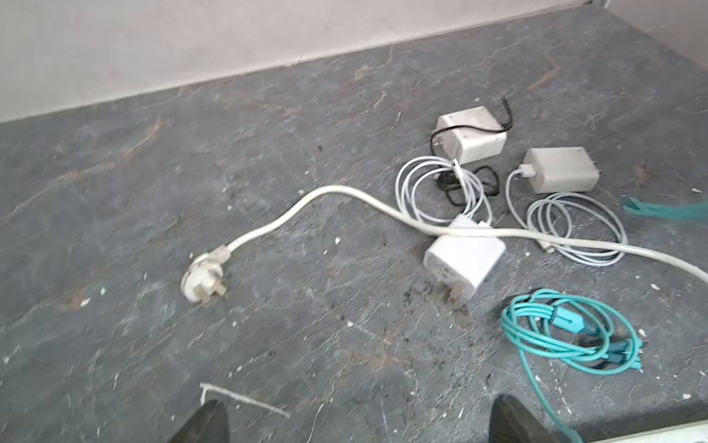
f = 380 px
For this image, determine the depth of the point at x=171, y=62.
19.9 in

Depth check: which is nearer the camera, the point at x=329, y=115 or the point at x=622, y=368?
The point at x=622, y=368

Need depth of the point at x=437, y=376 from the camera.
11.5 in

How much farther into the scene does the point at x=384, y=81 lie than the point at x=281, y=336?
8.2 in

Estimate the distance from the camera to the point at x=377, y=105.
19.1 in

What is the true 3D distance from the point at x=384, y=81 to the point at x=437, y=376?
14.4 in

